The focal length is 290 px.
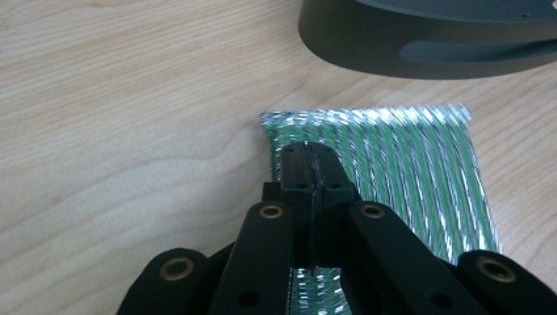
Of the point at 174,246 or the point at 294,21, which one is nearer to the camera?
the point at 174,246

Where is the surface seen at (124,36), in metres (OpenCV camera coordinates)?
(-0.081, -0.064, 0.148)

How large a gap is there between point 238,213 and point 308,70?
0.267 feet

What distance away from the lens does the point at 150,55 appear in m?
0.145

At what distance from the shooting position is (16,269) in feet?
0.358

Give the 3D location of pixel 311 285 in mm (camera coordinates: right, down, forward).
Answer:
(11, 43, 96)

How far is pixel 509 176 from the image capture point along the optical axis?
0.447ft

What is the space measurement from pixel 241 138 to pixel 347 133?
49 millimetres

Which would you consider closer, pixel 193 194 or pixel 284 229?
pixel 284 229

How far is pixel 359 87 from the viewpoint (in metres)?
0.147

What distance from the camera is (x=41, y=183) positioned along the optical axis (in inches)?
4.74

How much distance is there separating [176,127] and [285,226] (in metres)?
0.086

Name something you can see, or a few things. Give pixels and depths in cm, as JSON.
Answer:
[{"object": "tray wall", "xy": [421, 53], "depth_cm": 14.2}]

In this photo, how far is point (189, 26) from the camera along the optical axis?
0.153m

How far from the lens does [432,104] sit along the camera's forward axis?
147mm

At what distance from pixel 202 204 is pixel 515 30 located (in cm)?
16.1

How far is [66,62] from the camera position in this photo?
0.461 feet

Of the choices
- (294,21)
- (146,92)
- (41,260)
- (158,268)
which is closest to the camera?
(158,268)
